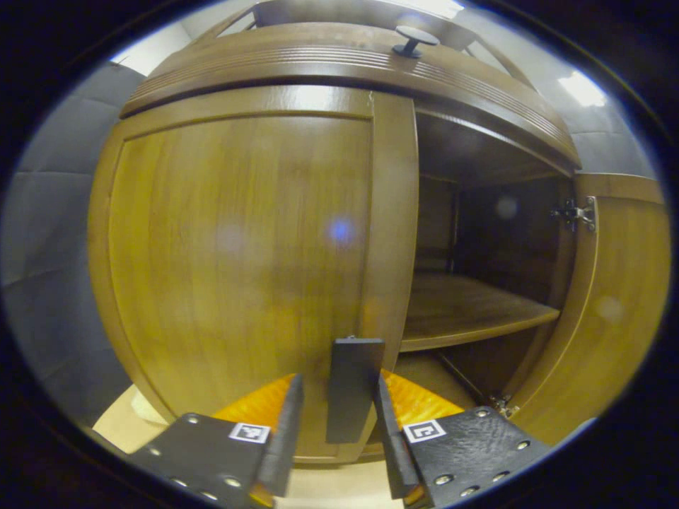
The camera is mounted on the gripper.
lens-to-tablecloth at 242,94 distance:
Not found.
shelf visible:
Yes.
